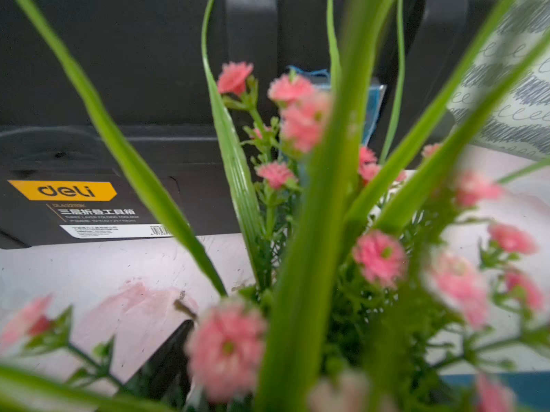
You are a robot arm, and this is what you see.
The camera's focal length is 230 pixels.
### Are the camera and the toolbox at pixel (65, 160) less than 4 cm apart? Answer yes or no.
no

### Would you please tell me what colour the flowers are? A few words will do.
Pink with paler tips

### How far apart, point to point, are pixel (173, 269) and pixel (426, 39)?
~20.4 cm

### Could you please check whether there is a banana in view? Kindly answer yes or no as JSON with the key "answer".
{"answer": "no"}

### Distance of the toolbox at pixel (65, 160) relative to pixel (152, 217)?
~6.4 cm

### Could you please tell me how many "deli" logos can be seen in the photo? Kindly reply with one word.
One

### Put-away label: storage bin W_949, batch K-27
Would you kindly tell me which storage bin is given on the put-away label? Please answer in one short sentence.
The storage bin on the label is W_949.

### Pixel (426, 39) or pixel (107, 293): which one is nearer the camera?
pixel (426, 39)

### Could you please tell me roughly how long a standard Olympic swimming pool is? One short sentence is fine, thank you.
A standard Olympic swimming pool is 50 metres long.

